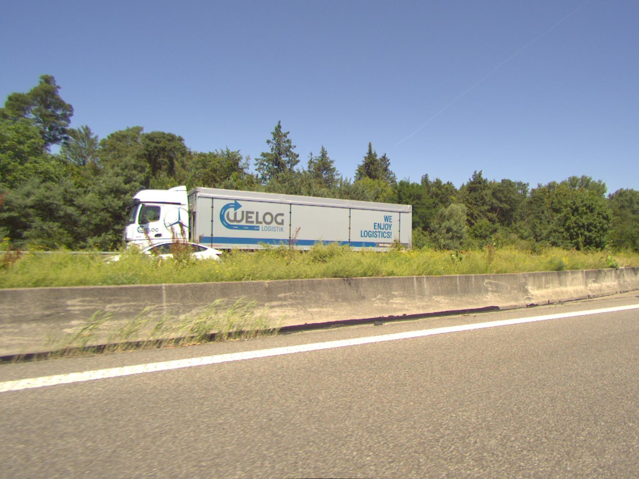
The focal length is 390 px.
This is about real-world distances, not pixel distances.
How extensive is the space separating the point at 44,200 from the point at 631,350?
40583mm

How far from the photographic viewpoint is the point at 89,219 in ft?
115

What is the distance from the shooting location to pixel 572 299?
1067 centimetres

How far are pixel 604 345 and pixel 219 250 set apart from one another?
7.65 metres

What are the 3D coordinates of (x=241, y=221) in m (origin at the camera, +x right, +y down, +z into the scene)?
(-3.93, -0.87, 20.00)

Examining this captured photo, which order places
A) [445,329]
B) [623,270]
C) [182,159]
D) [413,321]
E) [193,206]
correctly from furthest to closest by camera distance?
[182,159]
[193,206]
[623,270]
[413,321]
[445,329]

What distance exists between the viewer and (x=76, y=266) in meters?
6.34

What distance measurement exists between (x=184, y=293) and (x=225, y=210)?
555 inches

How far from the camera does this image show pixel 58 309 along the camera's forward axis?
204 inches

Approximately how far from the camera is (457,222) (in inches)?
1886

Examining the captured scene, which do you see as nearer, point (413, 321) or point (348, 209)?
point (413, 321)

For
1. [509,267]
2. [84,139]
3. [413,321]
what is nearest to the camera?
[413,321]

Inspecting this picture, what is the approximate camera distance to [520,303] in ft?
31.7

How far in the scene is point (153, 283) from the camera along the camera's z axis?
5813 millimetres

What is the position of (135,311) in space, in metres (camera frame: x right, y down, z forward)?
(-2.49, 0.93, 5.36)

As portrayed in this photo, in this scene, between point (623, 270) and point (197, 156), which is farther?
point (197, 156)

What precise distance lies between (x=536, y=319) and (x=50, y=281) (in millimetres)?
7987

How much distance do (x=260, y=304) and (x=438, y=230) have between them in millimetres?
45271

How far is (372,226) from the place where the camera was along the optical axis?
24.1m

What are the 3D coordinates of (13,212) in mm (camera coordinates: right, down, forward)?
(-25209, -2108, 33059)

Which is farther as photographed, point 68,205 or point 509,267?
point 68,205

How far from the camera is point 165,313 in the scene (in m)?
5.68

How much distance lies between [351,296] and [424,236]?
65.0 ft
